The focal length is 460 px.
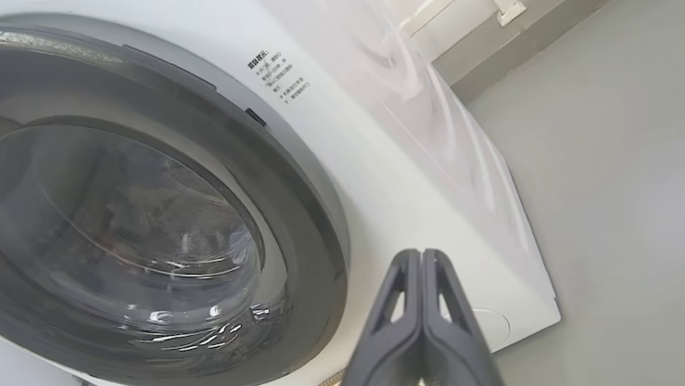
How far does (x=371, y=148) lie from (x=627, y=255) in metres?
0.380

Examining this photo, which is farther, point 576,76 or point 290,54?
point 576,76

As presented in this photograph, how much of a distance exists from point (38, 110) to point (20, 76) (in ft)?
0.138

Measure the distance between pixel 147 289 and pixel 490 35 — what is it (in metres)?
0.915

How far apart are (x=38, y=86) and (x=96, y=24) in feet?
0.219

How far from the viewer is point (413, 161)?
42.4 cm

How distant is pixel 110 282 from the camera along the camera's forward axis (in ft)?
2.006

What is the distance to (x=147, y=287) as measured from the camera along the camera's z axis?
24.45 inches

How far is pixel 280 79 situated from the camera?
38.7 cm

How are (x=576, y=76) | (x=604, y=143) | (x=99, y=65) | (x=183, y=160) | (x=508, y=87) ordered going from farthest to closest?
(x=508, y=87), (x=576, y=76), (x=604, y=143), (x=183, y=160), (x=99, y=65)

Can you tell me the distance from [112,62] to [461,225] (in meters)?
0.335

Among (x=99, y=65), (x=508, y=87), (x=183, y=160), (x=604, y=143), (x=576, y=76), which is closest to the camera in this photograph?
(x=99, y=65)

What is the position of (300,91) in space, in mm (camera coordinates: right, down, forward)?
(-35, -86, 391)

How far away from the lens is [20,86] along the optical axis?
38.2 cm

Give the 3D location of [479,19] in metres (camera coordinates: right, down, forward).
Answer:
(0.345, -0.442, 1.104)

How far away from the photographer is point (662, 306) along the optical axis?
463 millimetres

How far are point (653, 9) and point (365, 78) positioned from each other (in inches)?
28.79

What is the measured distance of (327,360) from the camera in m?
0.614

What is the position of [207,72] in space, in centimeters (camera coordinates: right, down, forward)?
(-10.7, -9.6, 37.7)

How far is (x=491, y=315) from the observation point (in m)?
0.532

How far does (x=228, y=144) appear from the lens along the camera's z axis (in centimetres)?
38.0

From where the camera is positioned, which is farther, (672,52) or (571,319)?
(672,52)

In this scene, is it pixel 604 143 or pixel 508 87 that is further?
pixel 508 87
